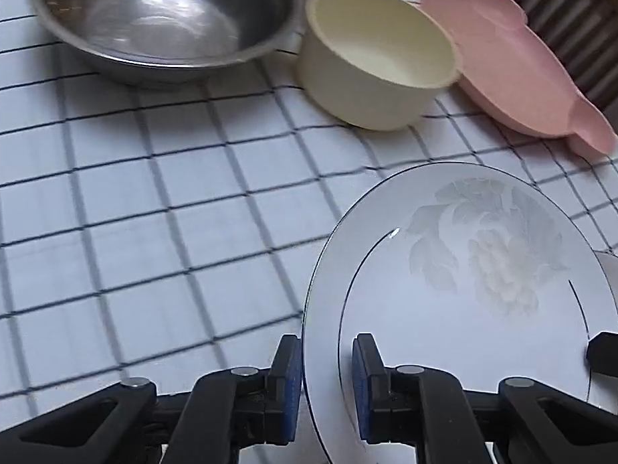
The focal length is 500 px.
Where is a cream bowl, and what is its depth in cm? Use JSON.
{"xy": [376, 55], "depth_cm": 36.8}
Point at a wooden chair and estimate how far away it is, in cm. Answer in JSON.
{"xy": [593, 7], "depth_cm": 95.8}
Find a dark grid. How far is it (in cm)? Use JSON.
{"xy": [32, 196], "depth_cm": 23.1}
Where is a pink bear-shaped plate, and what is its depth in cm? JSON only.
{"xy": [513, 67], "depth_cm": 45.3}
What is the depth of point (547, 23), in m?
1.070
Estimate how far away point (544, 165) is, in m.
0.396
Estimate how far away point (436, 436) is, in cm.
7.5
